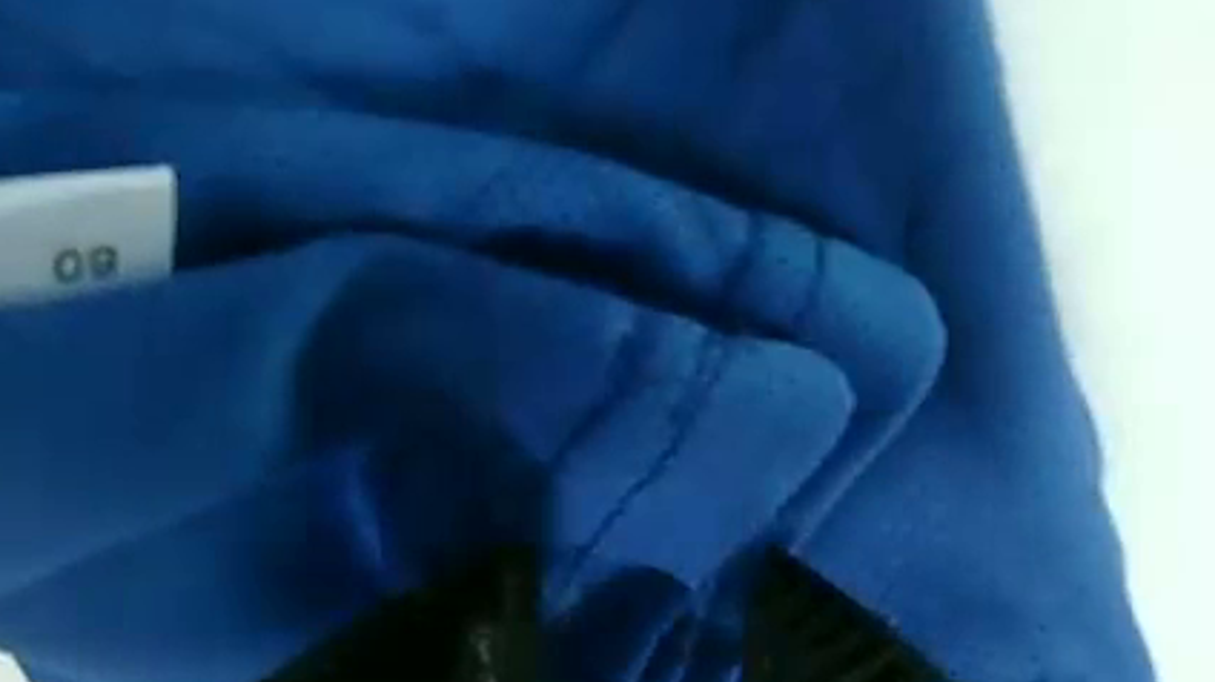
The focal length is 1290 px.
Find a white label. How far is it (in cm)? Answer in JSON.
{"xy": [70, 239], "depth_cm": 12.7}
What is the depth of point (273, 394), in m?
0.133
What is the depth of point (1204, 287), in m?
0.145
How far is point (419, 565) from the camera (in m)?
0.142
